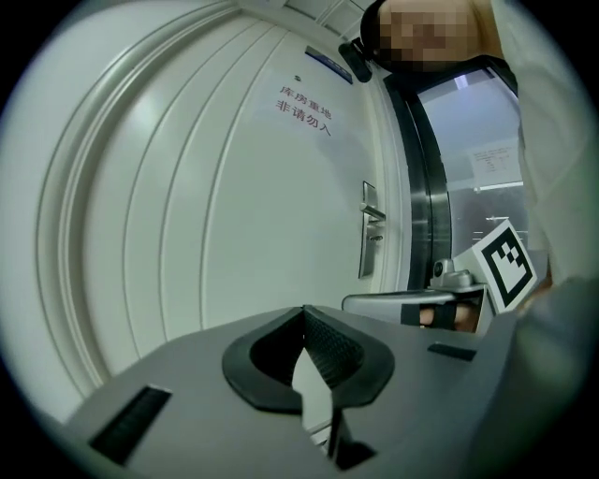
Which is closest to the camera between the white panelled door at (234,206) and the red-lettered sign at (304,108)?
the white panelled door
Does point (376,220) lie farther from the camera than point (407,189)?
nope
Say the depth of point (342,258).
39.0 cm
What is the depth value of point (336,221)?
38.3 cm
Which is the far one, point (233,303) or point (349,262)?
point (349,262)
